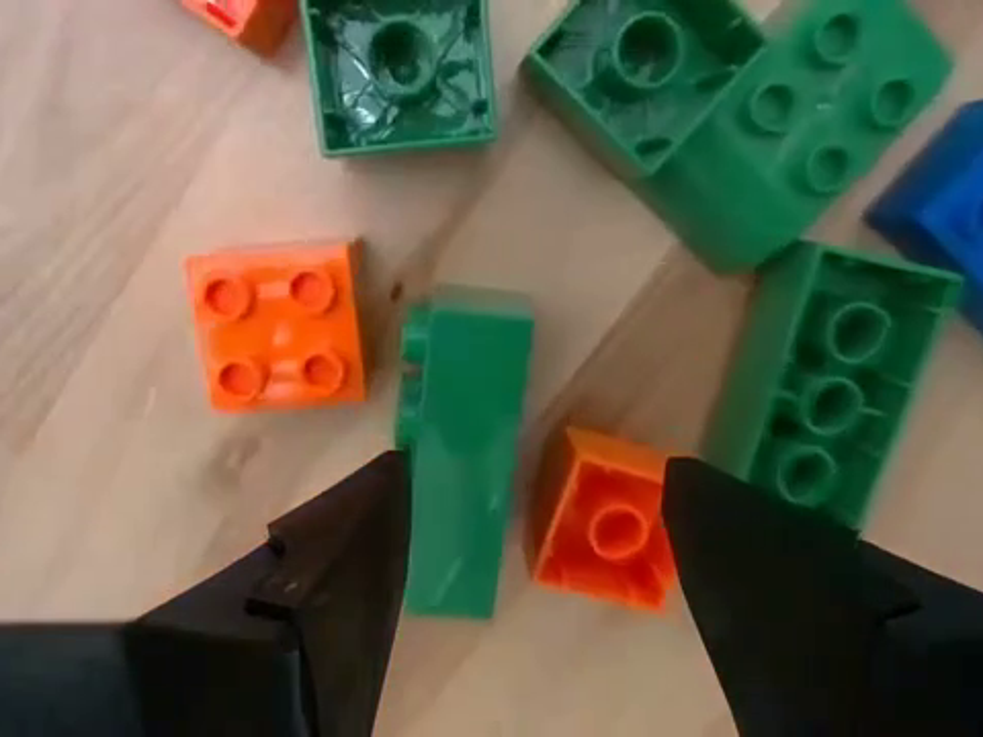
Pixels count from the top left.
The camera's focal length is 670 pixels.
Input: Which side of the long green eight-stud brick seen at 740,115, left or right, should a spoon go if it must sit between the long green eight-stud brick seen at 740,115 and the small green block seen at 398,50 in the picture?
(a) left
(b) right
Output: a
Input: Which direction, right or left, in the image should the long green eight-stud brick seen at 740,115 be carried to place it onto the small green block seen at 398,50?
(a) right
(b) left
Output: b
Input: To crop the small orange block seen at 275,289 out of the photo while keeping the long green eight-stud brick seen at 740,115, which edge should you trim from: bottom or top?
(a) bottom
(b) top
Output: a
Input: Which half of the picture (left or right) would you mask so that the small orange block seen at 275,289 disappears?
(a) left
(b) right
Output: a
